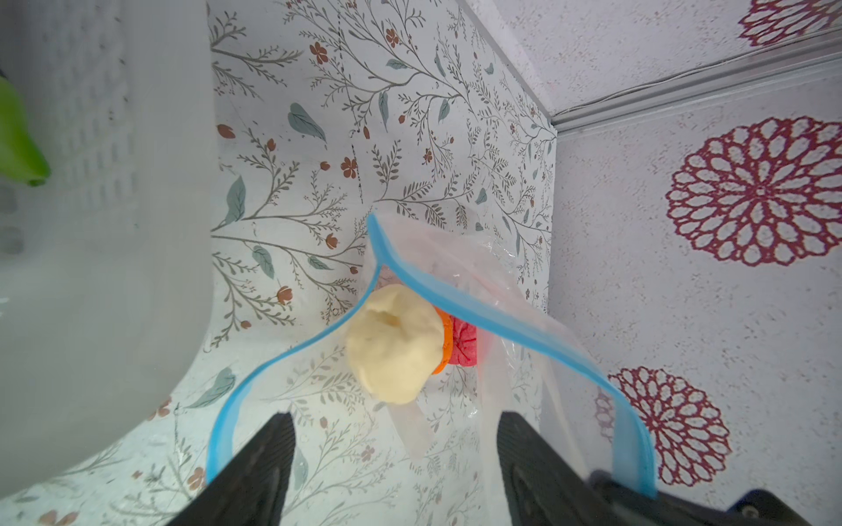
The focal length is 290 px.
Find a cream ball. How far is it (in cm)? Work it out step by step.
Position in the image: (395, 340)
Edges: (356, 313), (433, 373)
Apparent span = sqrt((433 - 356)^2 + (373 - 313)^2) = 98 px
True span: about 7.4 cm
Depth = focal length * true span / apparent span = 290 * 7.4 / 98 = 21.9 cm
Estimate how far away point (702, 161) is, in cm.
49.0
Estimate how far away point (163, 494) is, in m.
0.164
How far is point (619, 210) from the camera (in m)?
0.565
